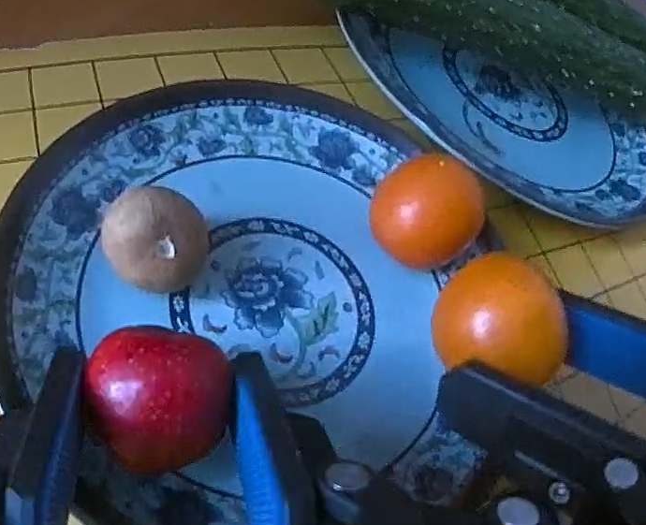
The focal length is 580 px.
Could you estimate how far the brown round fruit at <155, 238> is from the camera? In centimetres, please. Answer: around 12.6 centimetres
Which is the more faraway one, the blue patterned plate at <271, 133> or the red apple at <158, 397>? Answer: the blue patterned plate
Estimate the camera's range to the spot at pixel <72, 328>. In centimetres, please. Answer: around 12.9 centimetres
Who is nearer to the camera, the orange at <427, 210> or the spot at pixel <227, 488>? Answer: the spot at pixel <227, 488>
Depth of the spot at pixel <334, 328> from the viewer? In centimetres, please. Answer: around 15.4 centimetres
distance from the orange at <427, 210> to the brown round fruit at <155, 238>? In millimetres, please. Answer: around 71 millimetres
